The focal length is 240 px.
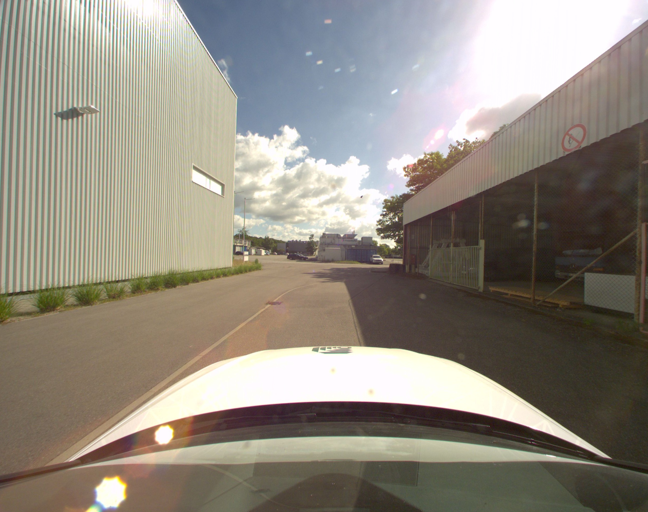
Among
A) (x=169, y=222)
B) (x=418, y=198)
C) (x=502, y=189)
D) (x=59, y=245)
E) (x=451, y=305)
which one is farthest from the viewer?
(x=418, y=198)

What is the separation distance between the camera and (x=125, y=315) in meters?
5.58

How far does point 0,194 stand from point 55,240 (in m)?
1.71

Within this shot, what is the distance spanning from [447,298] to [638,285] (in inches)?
166

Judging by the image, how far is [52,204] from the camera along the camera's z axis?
296 inches

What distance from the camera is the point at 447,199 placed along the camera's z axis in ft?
39.4

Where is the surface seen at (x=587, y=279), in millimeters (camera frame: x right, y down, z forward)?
(6553, 629, 6140)

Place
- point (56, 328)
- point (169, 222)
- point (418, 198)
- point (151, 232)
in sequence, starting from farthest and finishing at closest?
1. point (418, 198)
2. point (169, 222)
3. point (151, 232)
4. point (56, 328)

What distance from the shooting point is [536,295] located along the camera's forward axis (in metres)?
7.15

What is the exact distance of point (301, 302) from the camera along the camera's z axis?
7925 millimetres

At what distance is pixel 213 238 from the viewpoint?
686 inches

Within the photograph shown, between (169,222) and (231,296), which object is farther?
(169,222)

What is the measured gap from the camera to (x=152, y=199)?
1157 cm

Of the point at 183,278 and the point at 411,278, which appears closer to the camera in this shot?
the point at 183,278

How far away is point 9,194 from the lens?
21.4ft

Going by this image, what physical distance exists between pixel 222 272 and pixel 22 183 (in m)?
7.84

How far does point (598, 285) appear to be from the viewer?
231 inches

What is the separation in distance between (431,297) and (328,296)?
3674 mm

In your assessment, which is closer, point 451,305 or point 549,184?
point 451,305

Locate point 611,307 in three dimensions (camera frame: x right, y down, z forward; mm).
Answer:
(6592, 1207, 5650)

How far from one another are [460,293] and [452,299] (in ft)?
5.31

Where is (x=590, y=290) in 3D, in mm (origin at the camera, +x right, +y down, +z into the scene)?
(6579, 885, 6084)

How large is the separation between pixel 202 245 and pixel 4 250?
9505mm
